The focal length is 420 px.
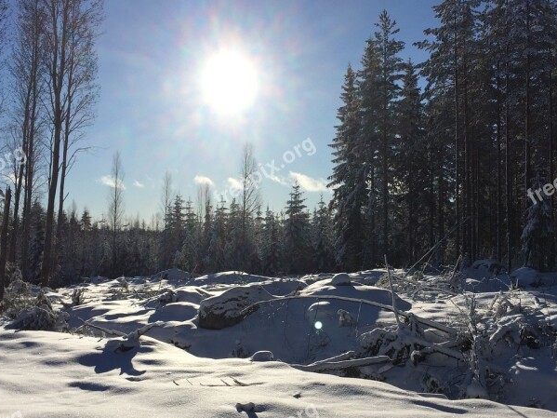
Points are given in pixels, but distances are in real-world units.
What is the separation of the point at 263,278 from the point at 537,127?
67.0ft

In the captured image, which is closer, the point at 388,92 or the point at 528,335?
the point at 528,335

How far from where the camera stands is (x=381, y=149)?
2588 centimetres

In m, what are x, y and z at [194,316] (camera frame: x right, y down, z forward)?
(-1.74, 2.25, 8.89)

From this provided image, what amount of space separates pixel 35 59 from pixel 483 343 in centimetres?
1922

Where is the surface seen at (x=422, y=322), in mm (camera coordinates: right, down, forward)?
(2011, 1581, 5869)

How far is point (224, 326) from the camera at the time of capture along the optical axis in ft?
26.7

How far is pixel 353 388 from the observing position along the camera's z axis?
3.71 m

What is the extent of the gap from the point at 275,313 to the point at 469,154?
2124 cm

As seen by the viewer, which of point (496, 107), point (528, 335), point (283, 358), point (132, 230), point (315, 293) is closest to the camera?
point (528, 335)

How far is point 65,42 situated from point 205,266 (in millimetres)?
27299

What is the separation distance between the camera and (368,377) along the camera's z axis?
533 centimetres

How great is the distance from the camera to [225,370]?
14.4 ft

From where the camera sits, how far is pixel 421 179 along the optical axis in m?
27.8

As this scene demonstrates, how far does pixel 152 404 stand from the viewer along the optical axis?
3.14m

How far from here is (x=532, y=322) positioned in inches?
218

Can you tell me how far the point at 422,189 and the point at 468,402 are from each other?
84.5 ft

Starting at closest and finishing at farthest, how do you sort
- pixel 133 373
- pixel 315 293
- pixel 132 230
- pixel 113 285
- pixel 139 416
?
pixel 139 416
pixel 133 373
pixel 315 293
pixel 113 285
pixel 132 230

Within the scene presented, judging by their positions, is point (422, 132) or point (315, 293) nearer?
point (315, 293)

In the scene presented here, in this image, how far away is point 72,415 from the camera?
9.47ft

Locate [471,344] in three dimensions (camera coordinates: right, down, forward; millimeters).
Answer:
(2430, 1704, 5274)

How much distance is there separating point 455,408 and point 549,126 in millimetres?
21819

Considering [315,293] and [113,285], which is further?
[113,285]
